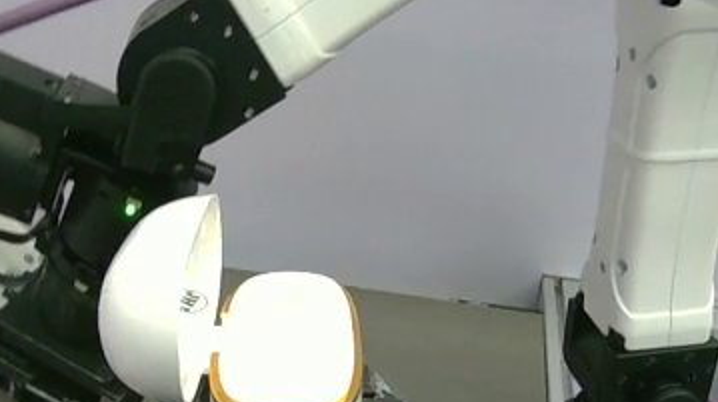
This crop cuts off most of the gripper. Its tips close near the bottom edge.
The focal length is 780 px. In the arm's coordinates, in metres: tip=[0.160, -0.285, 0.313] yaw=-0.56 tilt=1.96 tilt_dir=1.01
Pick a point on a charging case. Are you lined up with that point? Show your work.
Charging case: at (283, 361)
Going straight down, the gripper lands at: (287, 387)
Offset right in the picture: about 0.000 m
Offset up in the picture: about -0.026 m, ignoring height (the point only appears above the landing spot because of the viewpoint)
Picture right, in the arm's axes = (cos(yaw), sin(yaw)) = (cos(-0.56), sin(-0.56)) = (0.847, -0.531)
Picture up, in the arm's axes = (-sin(yaw), cos(yaw)) = (0.531, 0.847)
Move = offset right * picture right + offset up * picture up = 0.000 * (0.847, -0.531) + (-0.026) * (0.531, 0.847) = (-0.014, -0.022) m
New position = tip + move = (0.160, -0.285) + (-0.014, -0.022) = (0.146, -0.307) m
Length of the move = sqrt((-0.014)^2 + (-0.022)^2) = 0.026 m
Lined up (within 0.02 m)? 0.026 >= 0.02, so no
